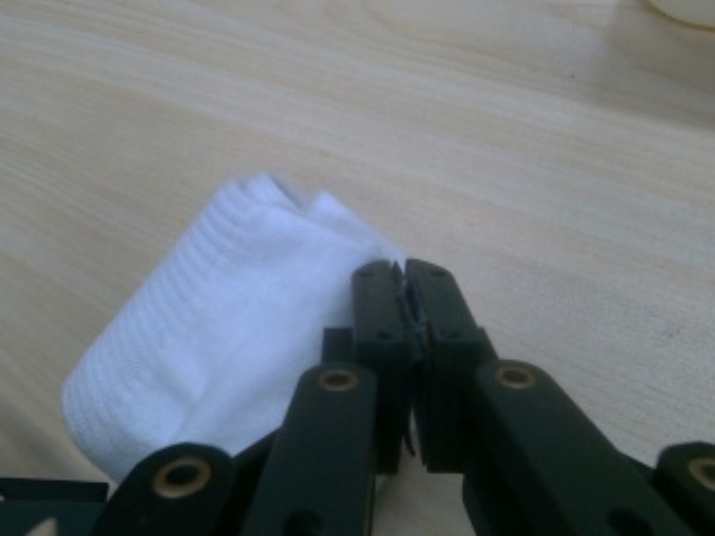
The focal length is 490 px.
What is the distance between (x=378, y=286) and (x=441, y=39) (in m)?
0.112

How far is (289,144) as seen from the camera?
16.5 centimetres

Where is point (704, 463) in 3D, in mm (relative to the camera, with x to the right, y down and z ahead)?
(40, 22, 55)

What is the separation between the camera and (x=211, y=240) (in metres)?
0.093

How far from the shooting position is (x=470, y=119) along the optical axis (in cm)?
14.7

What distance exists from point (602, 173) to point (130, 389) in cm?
12.6

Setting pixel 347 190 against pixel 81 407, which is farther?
pixel 347 190

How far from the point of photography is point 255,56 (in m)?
0.182

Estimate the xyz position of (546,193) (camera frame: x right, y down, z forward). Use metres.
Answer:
(0.052, -0.021, 0.133)

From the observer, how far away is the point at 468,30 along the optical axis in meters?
0.158

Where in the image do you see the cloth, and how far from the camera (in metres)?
(215, 324), 0.089 metres

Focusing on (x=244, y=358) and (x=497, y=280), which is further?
(x=497, y=280)

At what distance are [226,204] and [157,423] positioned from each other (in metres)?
0.043

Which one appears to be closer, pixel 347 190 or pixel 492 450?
pixel 492 450

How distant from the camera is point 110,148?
0.624 feet

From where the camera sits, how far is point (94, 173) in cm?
18.8

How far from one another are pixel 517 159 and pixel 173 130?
0.411ft

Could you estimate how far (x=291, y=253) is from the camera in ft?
0.290
